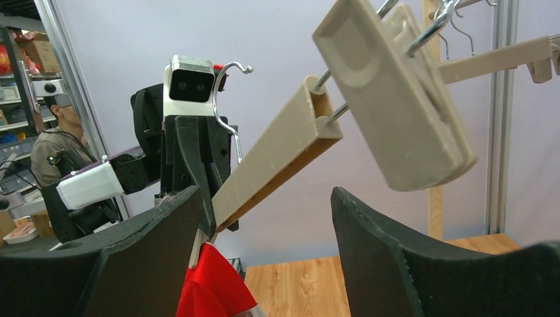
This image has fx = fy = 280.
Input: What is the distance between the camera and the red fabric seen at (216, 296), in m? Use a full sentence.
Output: Seen from the camera, the red fabric seen at (216, 296) lies at a depth of 0.259 metres.
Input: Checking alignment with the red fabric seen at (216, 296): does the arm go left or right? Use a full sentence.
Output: The red fabric seen at (216, 296) lies to the gripper's left.
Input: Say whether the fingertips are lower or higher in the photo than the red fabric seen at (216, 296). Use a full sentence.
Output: The fingertips are higher in the photo.
